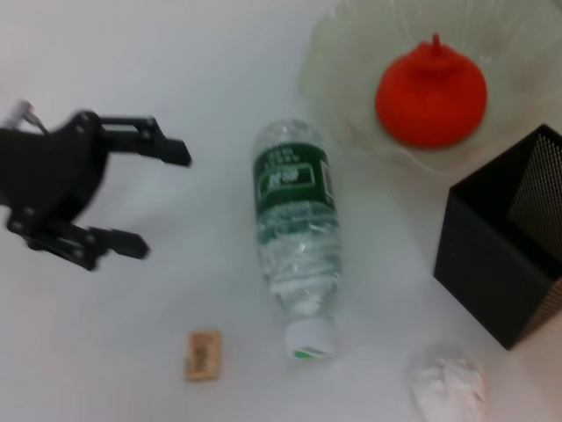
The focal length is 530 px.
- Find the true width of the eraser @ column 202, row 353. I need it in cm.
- Around 2.5 centimeters
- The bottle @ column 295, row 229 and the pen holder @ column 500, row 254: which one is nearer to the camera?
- The pen holder
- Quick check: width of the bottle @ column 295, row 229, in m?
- Around 0.058 meters
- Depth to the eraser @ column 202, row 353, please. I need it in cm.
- Around 37.0 centimeters
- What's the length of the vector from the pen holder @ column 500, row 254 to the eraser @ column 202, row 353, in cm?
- Around 20.7 centimeters
